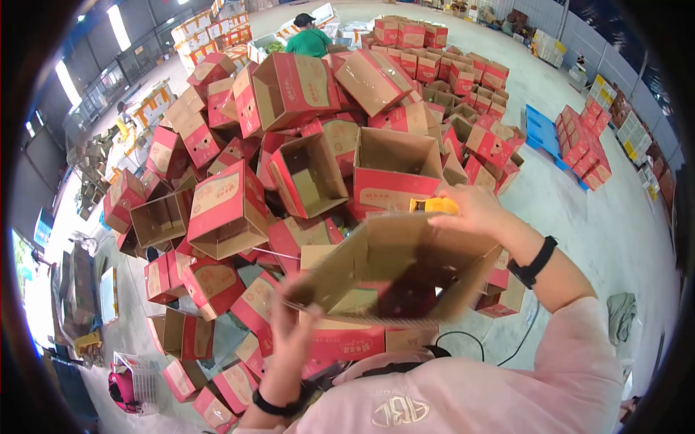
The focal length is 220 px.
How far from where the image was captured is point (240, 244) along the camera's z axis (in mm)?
796

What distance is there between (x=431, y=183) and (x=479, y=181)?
79.0cm

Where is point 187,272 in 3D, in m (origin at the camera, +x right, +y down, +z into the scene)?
(-0.823, 0.255, 0.859)

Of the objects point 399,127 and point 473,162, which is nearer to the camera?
point 399,127

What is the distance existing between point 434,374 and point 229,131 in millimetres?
1404

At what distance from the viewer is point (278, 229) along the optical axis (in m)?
0.879

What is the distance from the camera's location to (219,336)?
1.005m

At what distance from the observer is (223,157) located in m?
1.044

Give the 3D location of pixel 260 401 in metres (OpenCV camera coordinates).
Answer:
(-0.141, 0.275, 0.232)

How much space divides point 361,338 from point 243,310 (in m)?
0.622

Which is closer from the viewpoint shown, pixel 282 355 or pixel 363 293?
pixel 282 355

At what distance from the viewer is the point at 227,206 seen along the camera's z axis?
654 mm

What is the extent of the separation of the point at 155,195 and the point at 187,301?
0.814m

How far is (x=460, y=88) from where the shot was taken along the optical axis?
5.882ft

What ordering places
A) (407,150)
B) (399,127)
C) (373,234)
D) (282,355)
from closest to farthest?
(282,355), (373,234), (407,150), (399,127)

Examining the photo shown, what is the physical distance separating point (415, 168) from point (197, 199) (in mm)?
879

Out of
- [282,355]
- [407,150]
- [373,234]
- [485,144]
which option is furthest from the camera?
[485,144]

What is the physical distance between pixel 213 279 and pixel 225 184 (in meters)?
0.519

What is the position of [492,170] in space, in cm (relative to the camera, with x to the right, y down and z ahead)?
(93.2, -34.1, 124.8)

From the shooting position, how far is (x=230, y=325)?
105.0 centimetres

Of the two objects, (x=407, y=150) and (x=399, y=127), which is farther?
(x=399, y=127)

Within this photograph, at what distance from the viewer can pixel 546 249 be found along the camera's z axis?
0.775ft

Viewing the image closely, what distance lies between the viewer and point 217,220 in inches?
24.63
